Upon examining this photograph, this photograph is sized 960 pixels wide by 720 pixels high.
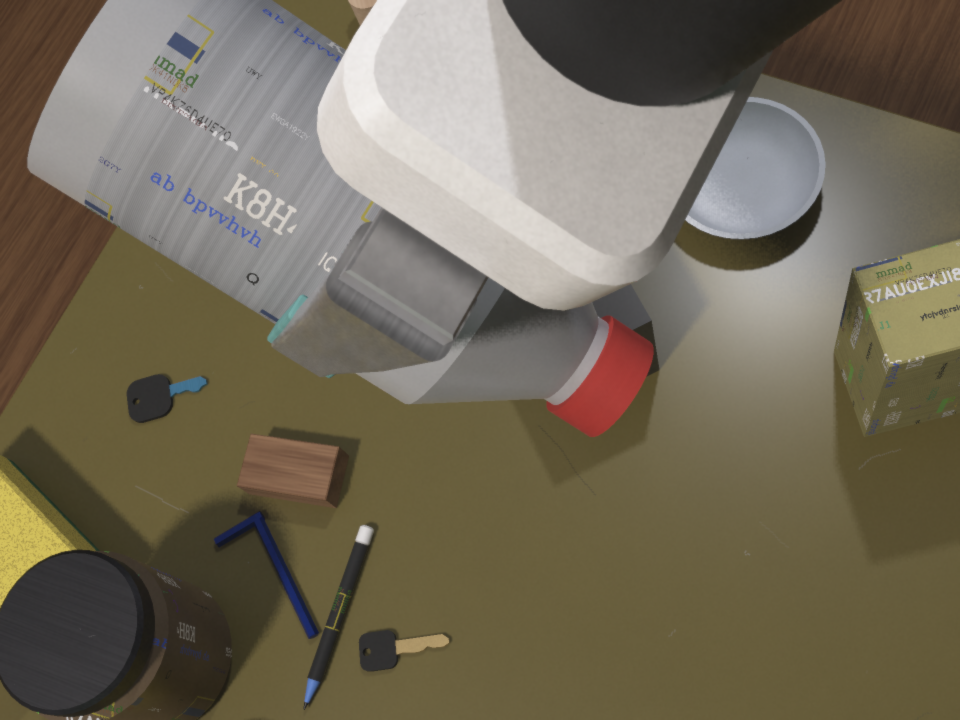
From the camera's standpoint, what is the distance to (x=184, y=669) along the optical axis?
54.2cm

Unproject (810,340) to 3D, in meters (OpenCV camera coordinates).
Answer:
(0.165, -0.010, 0.596)

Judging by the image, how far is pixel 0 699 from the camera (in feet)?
2.009

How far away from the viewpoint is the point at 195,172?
265 mm

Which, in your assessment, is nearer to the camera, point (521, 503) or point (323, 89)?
point (323, 89)

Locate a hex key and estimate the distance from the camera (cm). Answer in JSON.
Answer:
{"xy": [277, 564], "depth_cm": 60.3}

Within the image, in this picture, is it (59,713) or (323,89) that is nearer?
(323,89)

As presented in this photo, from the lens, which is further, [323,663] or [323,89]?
[323,663]

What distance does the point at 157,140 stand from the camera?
0.262 meters

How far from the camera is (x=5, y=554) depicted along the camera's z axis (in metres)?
0.596

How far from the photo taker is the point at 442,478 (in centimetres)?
60.8

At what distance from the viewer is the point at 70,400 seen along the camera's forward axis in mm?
666

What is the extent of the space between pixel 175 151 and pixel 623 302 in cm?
31.7

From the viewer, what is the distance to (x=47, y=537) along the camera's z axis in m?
0.594

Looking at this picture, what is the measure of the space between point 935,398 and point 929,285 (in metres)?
0.070

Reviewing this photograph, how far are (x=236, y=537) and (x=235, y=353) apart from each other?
103mm

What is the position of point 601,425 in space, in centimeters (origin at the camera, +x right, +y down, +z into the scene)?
(3.1, 1.7, 30.8)
